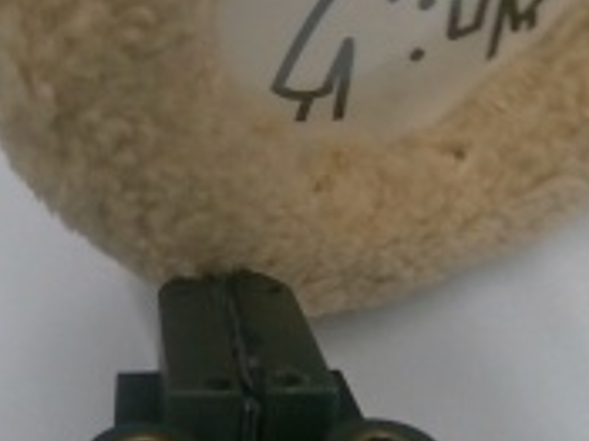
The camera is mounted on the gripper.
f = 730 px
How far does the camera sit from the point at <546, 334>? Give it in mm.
Roughly 158 mm.

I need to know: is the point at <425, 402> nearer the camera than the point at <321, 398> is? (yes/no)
No

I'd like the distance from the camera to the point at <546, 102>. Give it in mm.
Depth: 143 mm.

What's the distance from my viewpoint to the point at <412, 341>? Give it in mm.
It's 142 mm away.

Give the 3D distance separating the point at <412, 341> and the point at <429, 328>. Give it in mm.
Roughly 5 mm.

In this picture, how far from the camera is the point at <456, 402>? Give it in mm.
Around 142 mm.

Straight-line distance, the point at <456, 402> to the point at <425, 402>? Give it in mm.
About 9 mm, straight-line.

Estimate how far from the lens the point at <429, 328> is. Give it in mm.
Maybe 145 mm.

